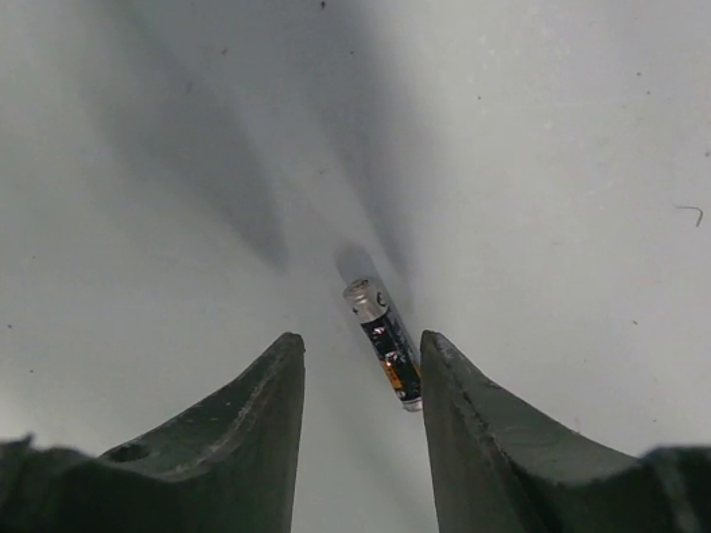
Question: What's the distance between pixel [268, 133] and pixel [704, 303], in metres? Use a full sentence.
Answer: The distance separating pixel [268, 133] and pixel [704, 303] is roughly 0.126 metres.

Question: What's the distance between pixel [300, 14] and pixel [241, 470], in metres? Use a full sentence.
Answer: The distance separating pixel [300, 14] and pixel [241, 470] is roughly 0.105 metres.

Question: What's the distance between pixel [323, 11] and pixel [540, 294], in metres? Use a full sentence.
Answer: The distance separating pixel [323, 11] and pixel [540, 294] is roughly 0.092 metres.

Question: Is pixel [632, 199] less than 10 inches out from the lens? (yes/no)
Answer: yes

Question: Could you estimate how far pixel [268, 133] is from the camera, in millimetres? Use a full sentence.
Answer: Along the camera's viewing axis, pixel [268, 133] is 147 millimetres out.

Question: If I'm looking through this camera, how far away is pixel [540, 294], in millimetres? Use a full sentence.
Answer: The depth of pixel [540, 294] is 159 millimetres.

